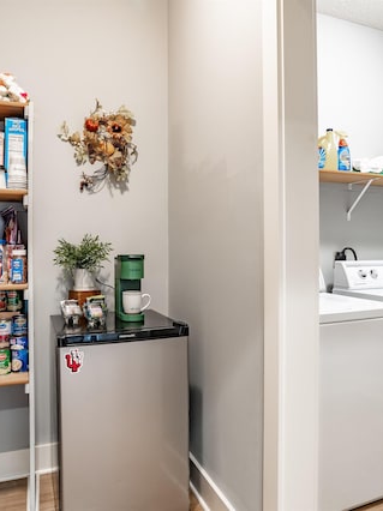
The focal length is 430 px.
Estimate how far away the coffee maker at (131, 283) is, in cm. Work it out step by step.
Endpoints: (129, 254), (128, 323)
True size ≈ 31.5 cm
Size in the image = sqrt((129 - 128)^2 + (323 - 254)^2) = 69 px
Depth = focal length * true size / size in the image = 430 * 31.5 / 69 = 196.3 cm
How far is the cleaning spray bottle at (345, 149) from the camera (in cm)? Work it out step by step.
Endpoints: (343, 134), (344, 170)
True size ≈ 21.8 cm
Size in the image = sqrt((344 - 343)^2 + (170 - 134)^2) = 36 px
Depth = focal length * true size / size in the image = 430 * 21.8 / 36 = 260.4 cm
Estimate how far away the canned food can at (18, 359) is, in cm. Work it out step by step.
Endpoints: (19, 345), (20, 372)
True size ≈ 11.6 cm
Size in the image = sqrt((20 - 19)^2 + (372 - 345)^2) = 27 px
Depth = focal length * true size / size in the image = 430 * 11.6 / 27 = 184.7 cm
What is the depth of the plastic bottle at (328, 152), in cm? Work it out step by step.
Endpoints: (329, 128), (327, 170)
True size ≈ 24.4 cm
Size in the image = sqrt((329 - 327)^2 + (170 - 128)^2) = 42 px
Depth = focal length * true size / size in the image = 430 * 24.4 / 42 = 249.8 cm
